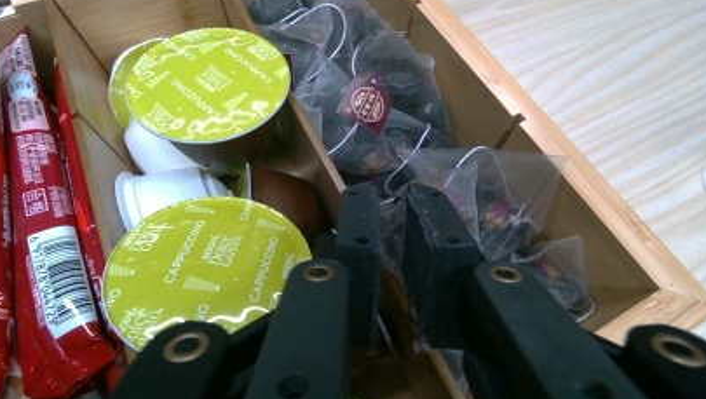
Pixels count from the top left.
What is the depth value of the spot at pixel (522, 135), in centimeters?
13.3 centimeters
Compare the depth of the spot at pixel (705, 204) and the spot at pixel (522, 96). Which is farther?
The spot at pixel (705, 204)
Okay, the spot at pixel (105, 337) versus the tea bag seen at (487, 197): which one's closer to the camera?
The spot at pixel (105, 337)
